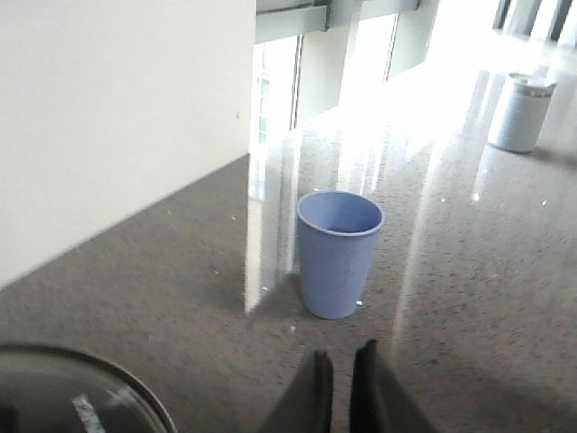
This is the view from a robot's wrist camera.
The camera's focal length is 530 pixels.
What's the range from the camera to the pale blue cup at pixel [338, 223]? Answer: 20.5 inches
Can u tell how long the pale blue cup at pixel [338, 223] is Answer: 4.9 inches
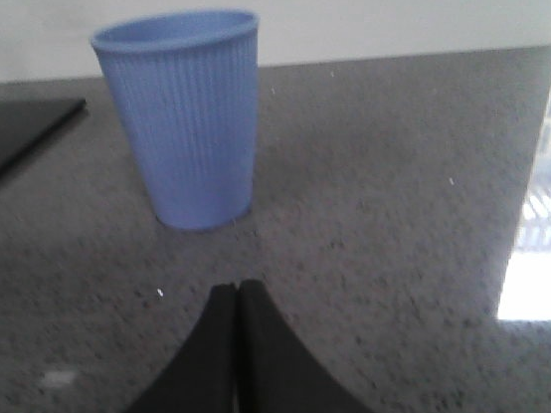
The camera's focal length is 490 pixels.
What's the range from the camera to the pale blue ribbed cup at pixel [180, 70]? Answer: 8.3 inches
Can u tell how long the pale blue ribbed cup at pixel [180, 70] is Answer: 4.6 inches
